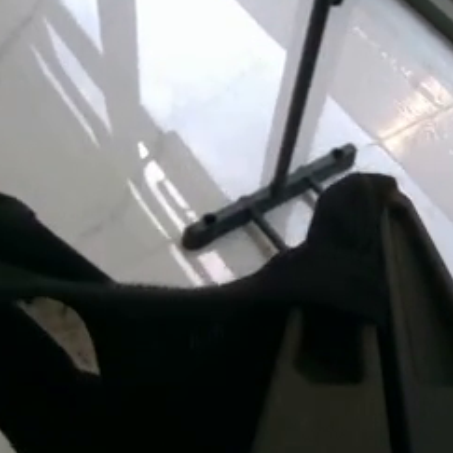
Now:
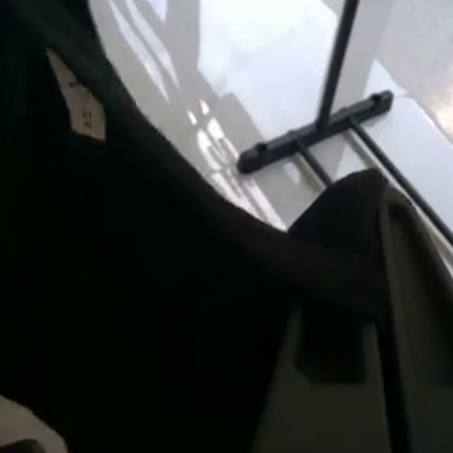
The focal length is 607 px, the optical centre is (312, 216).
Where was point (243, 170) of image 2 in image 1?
[189, 246]
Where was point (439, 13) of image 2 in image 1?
[406, 56]
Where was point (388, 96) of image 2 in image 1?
[351, 149]
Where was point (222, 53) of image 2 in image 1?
[168, 105]
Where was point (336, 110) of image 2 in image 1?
[293, 170]
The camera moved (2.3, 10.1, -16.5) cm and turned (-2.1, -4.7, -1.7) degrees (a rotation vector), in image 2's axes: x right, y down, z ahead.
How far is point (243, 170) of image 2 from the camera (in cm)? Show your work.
In image 1: (189, 246)
Lens distortion: small
With the camera's turn undone = (189, 246) rotated by (2.1, 4.7, 1.7) degrees = (240, 221)
Parallax in y = 221 - 170 = 51 px
Pixels from centre = 221 - 216 = 5 px
Depth = (focal length * move down - pixels from centre * move ahead) / parallax = (607 * 10.1 - 5 * (-16.5)) / 51 = (6130.7 - (-82.5)) / 51 = 6213.2 / 51 = 121.8 cm
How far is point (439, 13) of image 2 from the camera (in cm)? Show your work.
In image 1: (406, 56)
Lens distortion: small
With the camera's turn undone = (406, 56) rotated by (2.1, 4.7, 1.7) degrees = (464, 33)
Parallax in x = 464 - 439 = 25 px
Pixels from centre = 464 - 312 = 152 px
Depth = (focal length * move right - pixels from centre * move ahead) / parallax = (607 * 2.3 - 152 * (-16.5)) / 25 = (1396.1 - (-2508)) / 25 = 3904.1 / 25 = 156.2 cm
